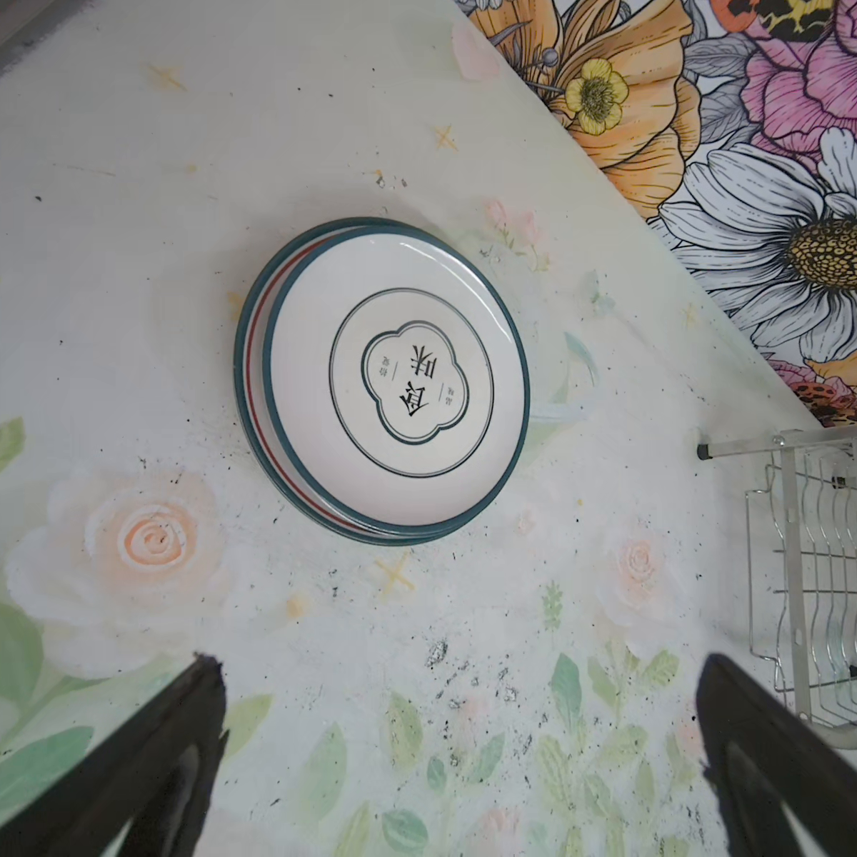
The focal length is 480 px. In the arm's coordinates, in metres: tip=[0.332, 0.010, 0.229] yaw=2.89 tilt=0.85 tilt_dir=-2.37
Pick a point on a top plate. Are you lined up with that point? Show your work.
Top plate: pixel (393, 352)
Going straight down, the gripper lands at: (263, 587)
Offset right in the image: about 0.059 m
Offset up in the image: about 0.131 m
Image right, in the arm's axes = (cos(yaw), sin(yaw)) = (cos(2.89), sin(2.89)) = (-0.969, 0.249)
Image up, in the arm's axes = (-sin(yaw), cos(yaw)) = (-0.249, -0.969)
Move = offset right * image right + offset up * image up = 0.059 * (-0.969, 0.249) + 0.131 * (-0.249, -0.969) = (-0.090, -0.112) m
New position = tip + move = (0.332, 0.010) + (-0.090, -0.112) = (0.242, -0.102) m
Distance to move = sqrt((-0.090)^2 + (-0.112)^2) = 0.144 m
Lined up (within 0.02 m)? 0.144 >= 0.02, so no
